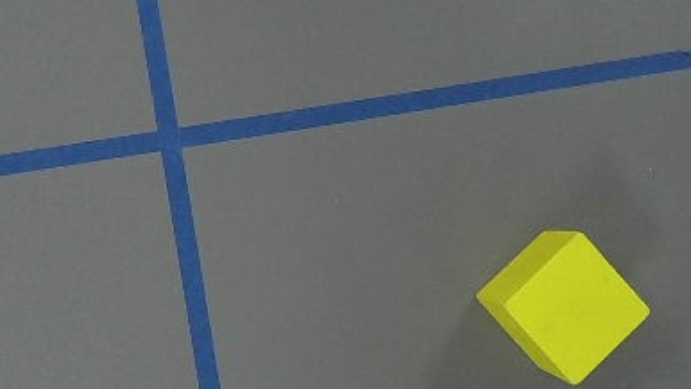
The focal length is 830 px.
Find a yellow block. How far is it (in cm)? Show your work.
Pixel: (559, 300)
Endpoints: (519, 255), (609, 352)
Apparent size = sqrt((609 - 519)^2 + (352 - 255)^2) = 132 px
Actual size: about 6.3 cm
Depth = focal length * actual size / apparent size = 830 * 6.3 / 132 = 39.6 cm
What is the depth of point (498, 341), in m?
0.420
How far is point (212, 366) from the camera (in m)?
0.406
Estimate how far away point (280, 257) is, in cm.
41.0
